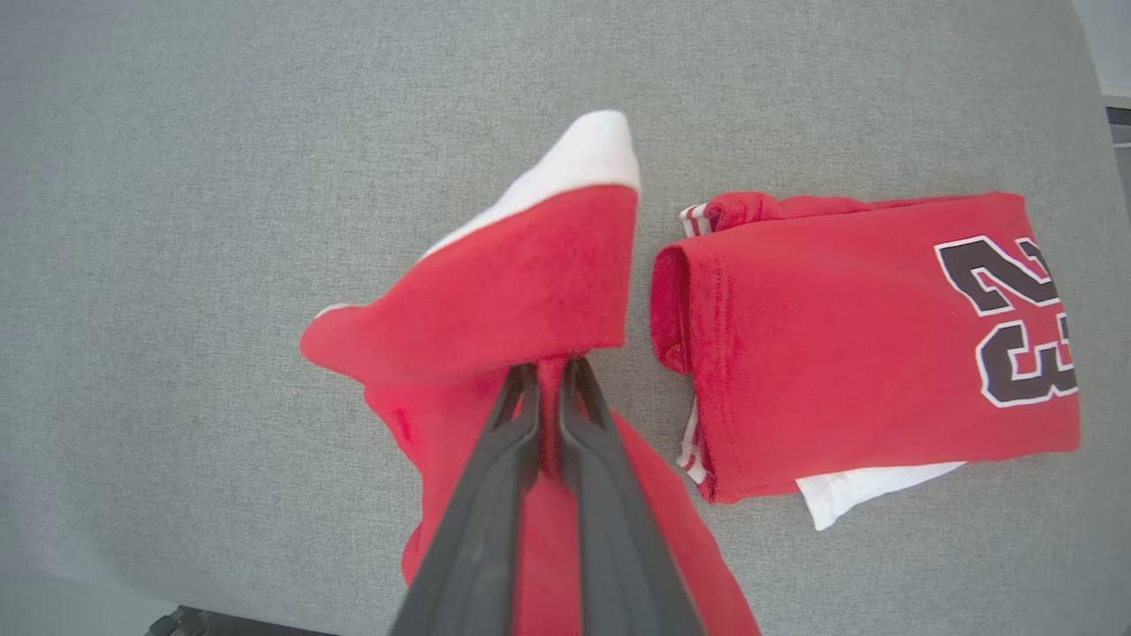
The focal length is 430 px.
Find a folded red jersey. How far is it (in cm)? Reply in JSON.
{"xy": [847, 336], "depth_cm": 20.0}
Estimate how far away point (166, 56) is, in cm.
28.9
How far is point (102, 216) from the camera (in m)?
0.270
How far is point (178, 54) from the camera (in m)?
0.289
